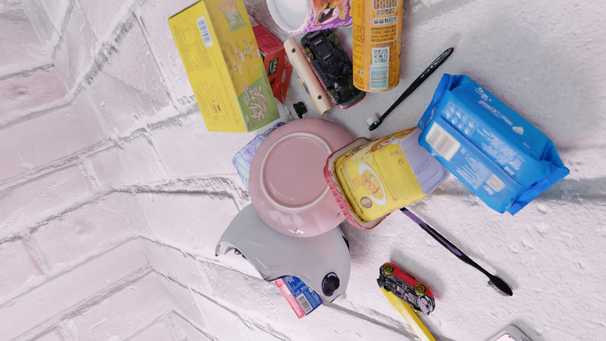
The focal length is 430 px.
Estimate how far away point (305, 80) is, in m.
0.641
